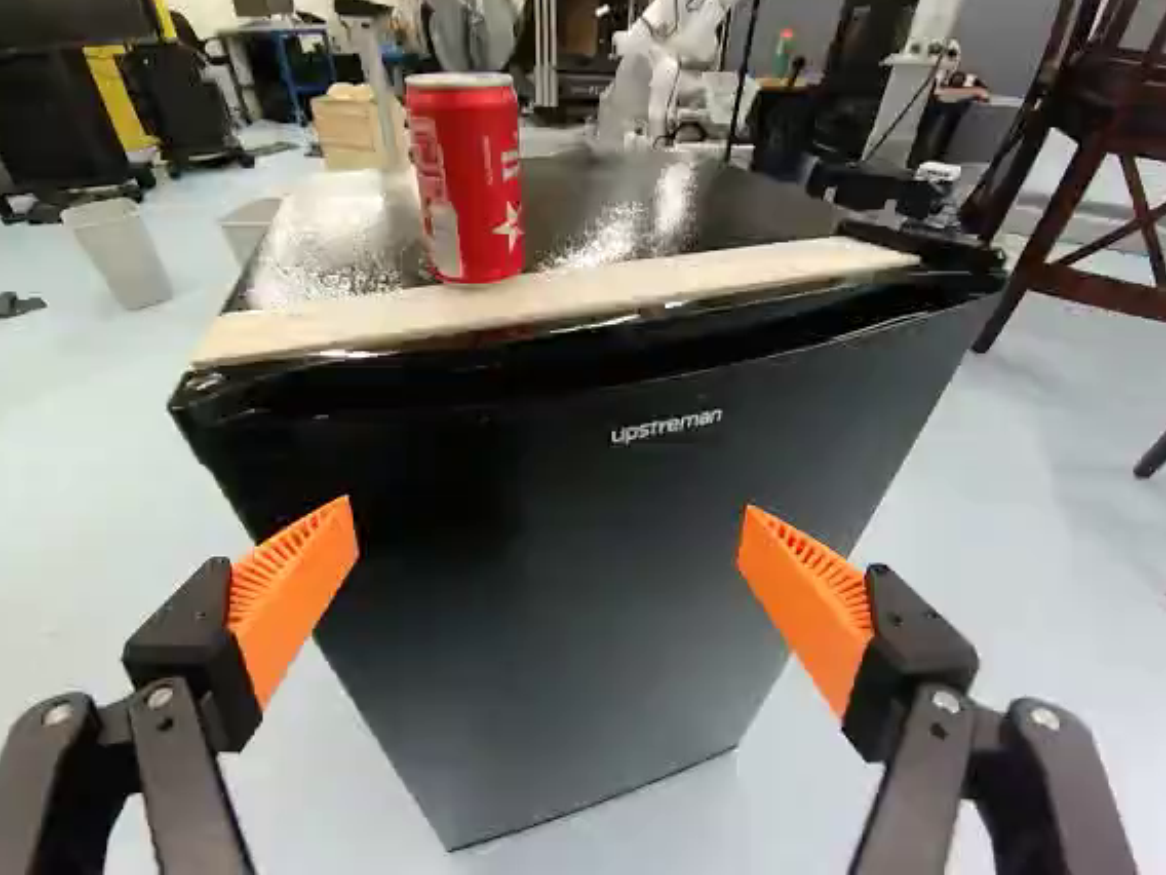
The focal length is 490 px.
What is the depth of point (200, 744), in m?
0.09
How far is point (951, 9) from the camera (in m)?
1.35
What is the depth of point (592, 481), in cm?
29.9
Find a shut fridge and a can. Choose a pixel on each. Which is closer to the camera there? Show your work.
Shut fridge: pixel (698, 198), depth ≈ 44.1 cm
Can: pixel (467, 187), depth ≈ 25.6 cm
Compare the depths: 25.6 < 44.1
Answer: can
